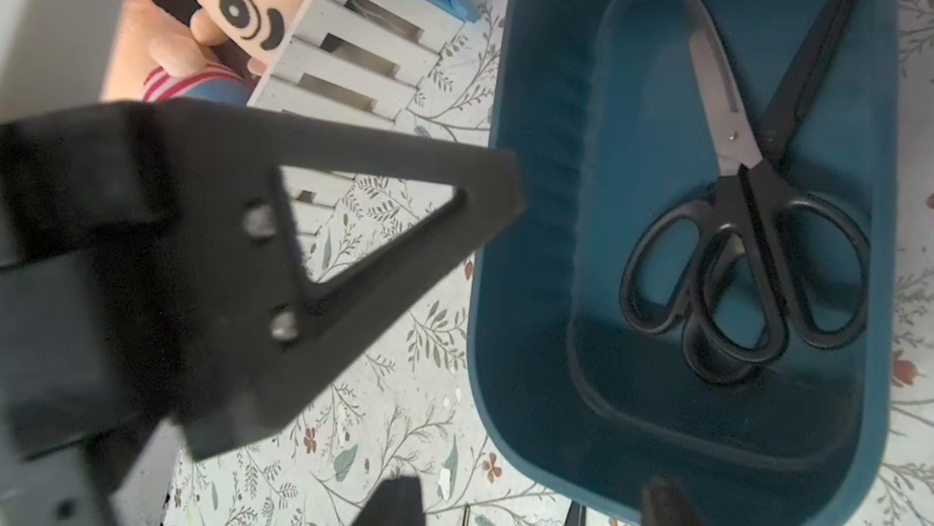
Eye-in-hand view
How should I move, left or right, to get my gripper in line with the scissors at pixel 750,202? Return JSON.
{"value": "right"}
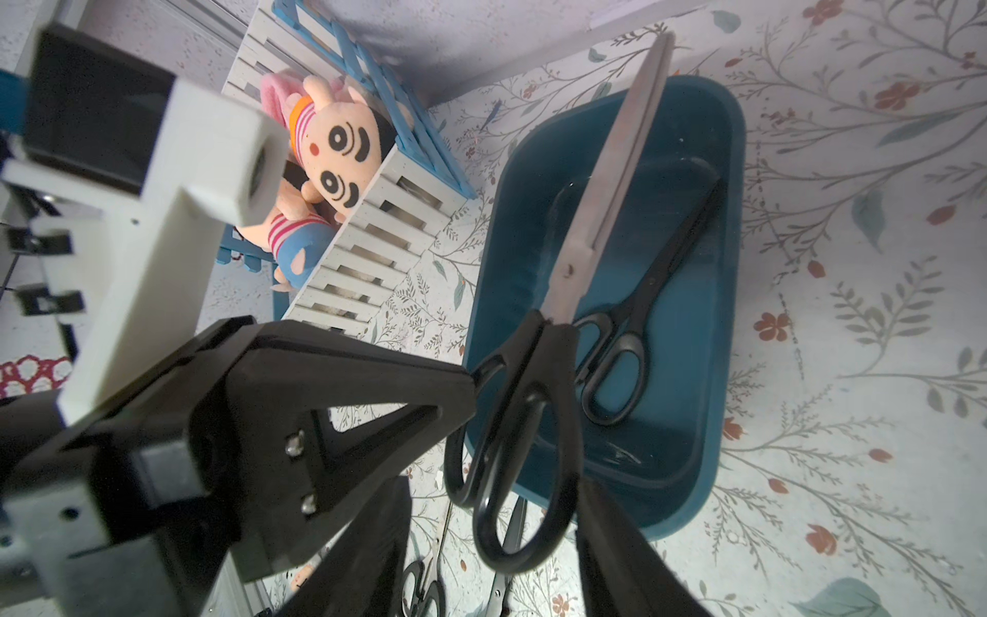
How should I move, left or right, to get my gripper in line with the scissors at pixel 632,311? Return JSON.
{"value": "right"}
